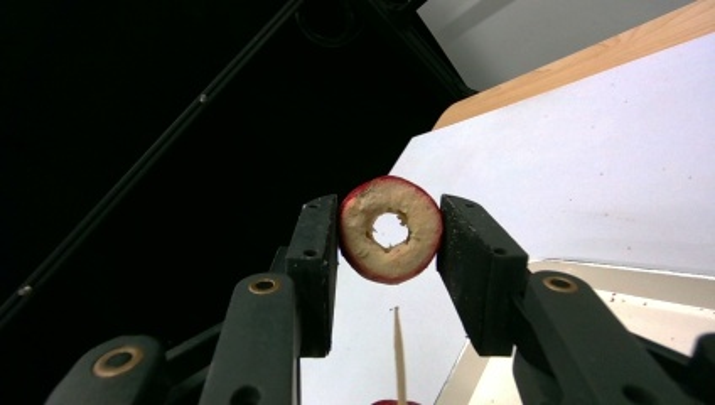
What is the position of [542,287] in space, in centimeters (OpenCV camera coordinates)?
(3.3, 1.5, 6.5)

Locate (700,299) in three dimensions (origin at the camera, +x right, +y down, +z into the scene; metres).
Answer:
(0.160, 0.045, 0.170)

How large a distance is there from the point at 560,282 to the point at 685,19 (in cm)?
40.4

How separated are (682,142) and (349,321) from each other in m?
0.328

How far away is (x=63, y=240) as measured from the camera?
3.317 ft

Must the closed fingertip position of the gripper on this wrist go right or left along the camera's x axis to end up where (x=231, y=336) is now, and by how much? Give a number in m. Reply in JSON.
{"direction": "left", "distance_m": 0.027}

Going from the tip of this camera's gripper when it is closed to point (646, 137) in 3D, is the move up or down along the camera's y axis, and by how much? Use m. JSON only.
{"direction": "up", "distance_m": 0.053}

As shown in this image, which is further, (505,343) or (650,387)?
(505,343)

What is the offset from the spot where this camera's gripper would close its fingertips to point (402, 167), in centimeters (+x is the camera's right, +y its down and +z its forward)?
(6.4, -6.1, 47.8)

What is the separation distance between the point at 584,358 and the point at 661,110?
0.303 m

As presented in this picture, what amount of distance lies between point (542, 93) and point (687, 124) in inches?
7.06

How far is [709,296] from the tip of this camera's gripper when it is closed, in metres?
0.165

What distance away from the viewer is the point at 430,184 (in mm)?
475

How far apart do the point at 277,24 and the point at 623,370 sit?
139.3 centimetres

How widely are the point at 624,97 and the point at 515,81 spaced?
0.225 metres

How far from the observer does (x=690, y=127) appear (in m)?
0.240

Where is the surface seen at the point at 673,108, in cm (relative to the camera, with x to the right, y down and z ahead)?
(22.6, -6.6, 26.0)

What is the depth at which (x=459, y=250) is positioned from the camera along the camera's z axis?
8.3 cm

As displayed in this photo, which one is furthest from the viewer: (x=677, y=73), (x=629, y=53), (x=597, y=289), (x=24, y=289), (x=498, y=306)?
(x=24, y=289)

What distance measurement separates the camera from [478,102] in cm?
55.9

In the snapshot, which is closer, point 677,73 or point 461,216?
point 461,216

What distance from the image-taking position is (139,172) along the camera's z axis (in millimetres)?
1086

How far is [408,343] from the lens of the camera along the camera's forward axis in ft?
1.029

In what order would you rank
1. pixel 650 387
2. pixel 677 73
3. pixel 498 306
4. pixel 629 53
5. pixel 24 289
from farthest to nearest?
pixel 24 289 > pixel 629 53 > pixel 677 73 > pixel 498 306 > pixel 650 387

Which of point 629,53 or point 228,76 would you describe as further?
point 228,76

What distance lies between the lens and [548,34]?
1409 millimetres

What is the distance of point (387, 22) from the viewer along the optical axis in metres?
1.359
